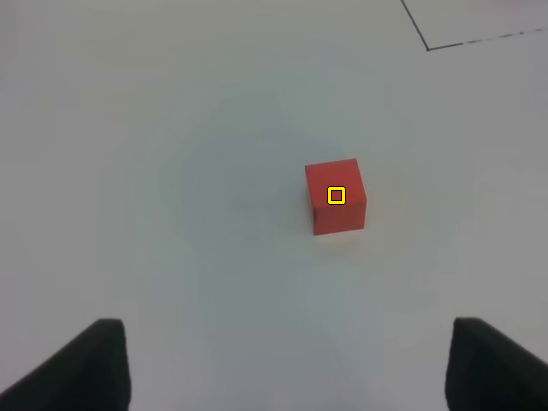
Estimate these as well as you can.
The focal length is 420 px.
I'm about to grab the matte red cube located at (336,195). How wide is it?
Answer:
1.7 in
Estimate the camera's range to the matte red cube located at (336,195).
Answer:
13.5 in
